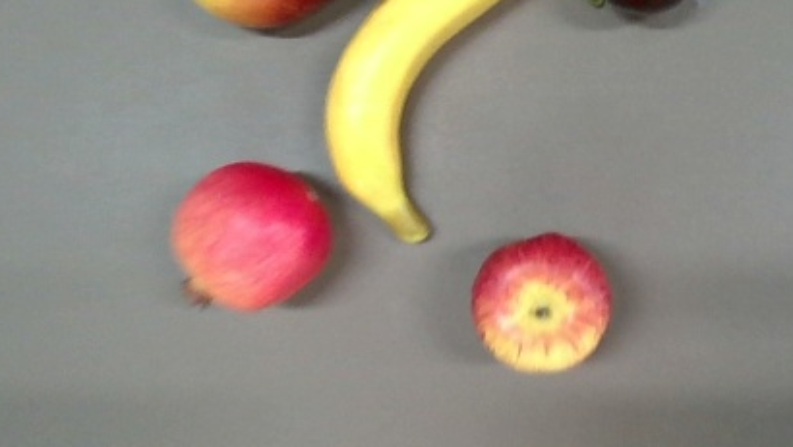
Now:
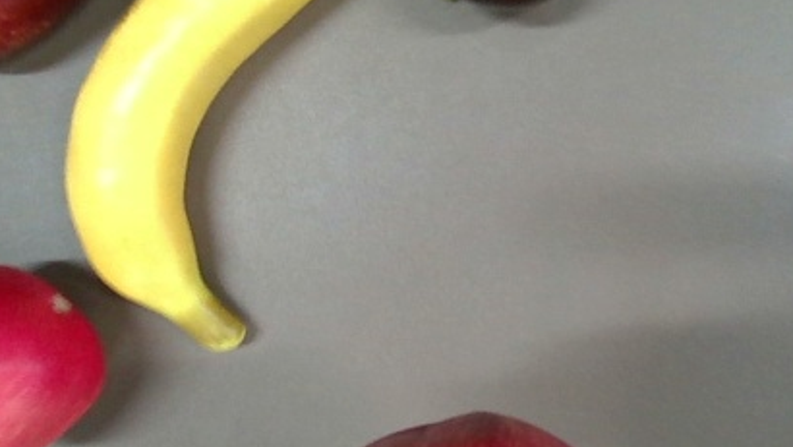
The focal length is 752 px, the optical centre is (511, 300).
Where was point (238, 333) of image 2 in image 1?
[425, 231]
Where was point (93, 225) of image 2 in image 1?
[341, 142]
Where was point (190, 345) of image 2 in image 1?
[388, 237]
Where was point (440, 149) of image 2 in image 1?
[578, 111]
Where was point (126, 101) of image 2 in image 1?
[379, 57]
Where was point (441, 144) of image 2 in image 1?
[580, 107]
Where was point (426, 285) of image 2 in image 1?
[560, 208]
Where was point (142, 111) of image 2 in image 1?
[387, 64]
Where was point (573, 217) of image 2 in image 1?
[670, 166]
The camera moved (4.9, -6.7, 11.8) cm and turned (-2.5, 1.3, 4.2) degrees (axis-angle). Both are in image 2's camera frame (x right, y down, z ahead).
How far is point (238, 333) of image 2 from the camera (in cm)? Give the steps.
Match in image 1: (425, 231)
Lens distortion: small
Corrected for the turn = (425, 231) rotated by (2.5, -1.3, -4.2) degrees = (401, 205)
Shift in x = 401 - 238 = 163 px
Pixels from centre = 401 - 511 = -110 px
Depth = (focal length * move right - pixels from centre * move ahead) / shift = (752 * 4.9 - (-110) * 11.8) / 163 = (3684.8 - (-1298)) / 163 = 4982.8 / 163 = 30.6 cm
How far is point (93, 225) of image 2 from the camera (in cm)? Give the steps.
Match in image 1: (341, 142)
Lens distortion: small
Corrected for the turn = (341, 142) rotated by (2.5, -1.3, -4.2) degrees = (309, 120)
Shift in x = 309 - 93 = 216 px
Pixels from centre = 309 - 511 = -202 px
Depth = (focal length * move right - pixels from centre * move ahead) / shift = (752 * 4.9 - (-202) * 11.8) / 216 = (3684.8 - (-2383.6)) / 216 = 6068.4 / 216 = 28.1 cm
